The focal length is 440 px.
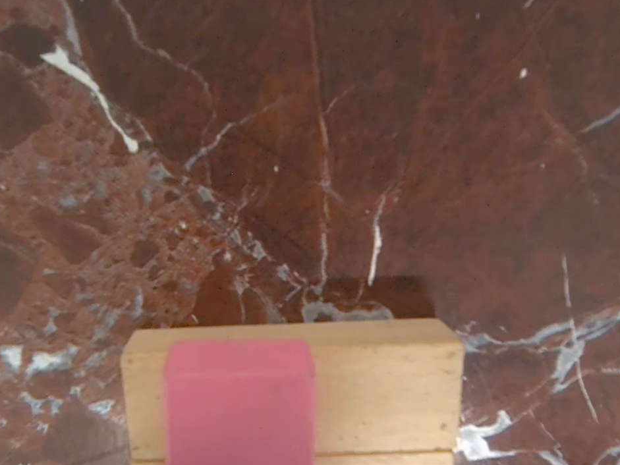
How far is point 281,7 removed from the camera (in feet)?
0.319

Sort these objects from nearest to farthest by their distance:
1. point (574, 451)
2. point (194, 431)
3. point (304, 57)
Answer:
point (194, 431) < point (304, 57) < point (574, 451)

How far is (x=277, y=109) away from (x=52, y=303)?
2.74 inches

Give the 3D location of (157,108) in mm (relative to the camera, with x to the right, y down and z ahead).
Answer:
(-35, -26, 97)

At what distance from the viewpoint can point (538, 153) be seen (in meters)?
0.111

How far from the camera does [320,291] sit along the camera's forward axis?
0.359 ft

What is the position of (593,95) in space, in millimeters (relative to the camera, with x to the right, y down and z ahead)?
(62, -28, 111)

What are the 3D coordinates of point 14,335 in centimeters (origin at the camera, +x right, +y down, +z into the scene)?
(-7.4, 2.4, 10.0)

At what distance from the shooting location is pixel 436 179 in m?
0.109

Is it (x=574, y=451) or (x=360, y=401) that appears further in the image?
(x=574, y=451)

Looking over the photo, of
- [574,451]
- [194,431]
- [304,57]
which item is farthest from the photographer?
[574,451]

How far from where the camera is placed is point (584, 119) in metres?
0.111

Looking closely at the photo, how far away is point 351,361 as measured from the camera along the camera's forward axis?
9.8cm

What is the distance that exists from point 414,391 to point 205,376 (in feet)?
0.158

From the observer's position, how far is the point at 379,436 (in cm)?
10.2

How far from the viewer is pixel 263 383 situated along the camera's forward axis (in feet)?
0.264

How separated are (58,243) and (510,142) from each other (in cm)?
10.7

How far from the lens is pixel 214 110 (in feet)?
0.324

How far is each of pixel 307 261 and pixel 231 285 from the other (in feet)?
0.063

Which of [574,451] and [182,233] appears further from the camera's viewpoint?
[574,451]

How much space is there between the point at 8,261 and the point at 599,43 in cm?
14.2

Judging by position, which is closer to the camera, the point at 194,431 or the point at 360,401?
the point at 194,431
